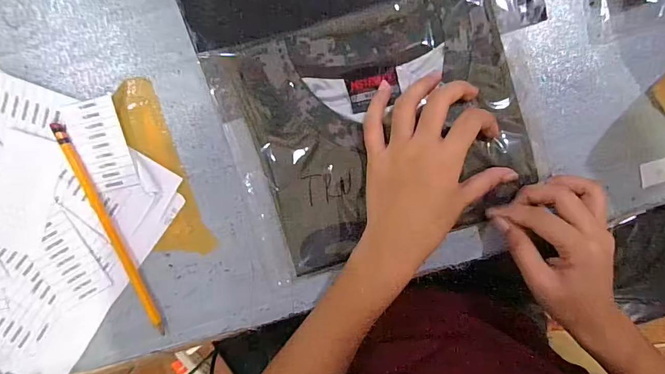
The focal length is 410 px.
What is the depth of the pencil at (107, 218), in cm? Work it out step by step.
Edges: (53, 121), (161, 327)
Physical size parallel to the image plane ≈ 18.9 cm
Apparent size = √((161 - 53)² + (327 - 121)²) = 233 px
Distance = focal length × physical size / apparent size = 410 × 18.9 / 233 = 33.3 cm
